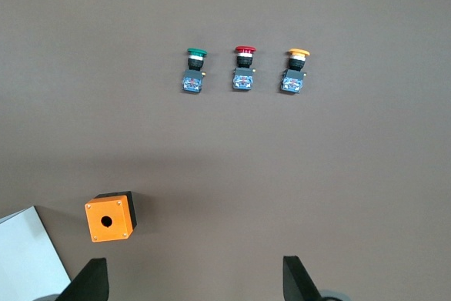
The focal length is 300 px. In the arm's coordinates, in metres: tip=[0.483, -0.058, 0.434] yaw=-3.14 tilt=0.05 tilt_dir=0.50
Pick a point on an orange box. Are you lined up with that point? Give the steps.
Orange box: at (111, 217)
Going straight down, the gripper lands at: (217, 152)
Error right in the image ≈ -0.200 m
Error up in the image ≈ -0.114 m
Image right, in the arm's axes = (cos(yaw), sin(yaw)) = (cos(-3.14), sin(-3.14)) = (-1.000, -0.002)
Image up, in the arm's axes = (-sin(yaw), cos(yaw)) = (0.002, -1.000)
Move = error right × image right + error up × image up = -0.200 × (-1.000, -0.002) + (-0.114) × (0.002, -1.000) = (0.200, 0.114) m
New position = tip + move = (0.483, -0.058) + (0.200, 0.114) = (0.683, 0.056) m
Length of the move = √(0.200² + 0.114²) = 0.230 m
Lined up (within 0.02 m)? 0.230 ≥ 0.02, so no
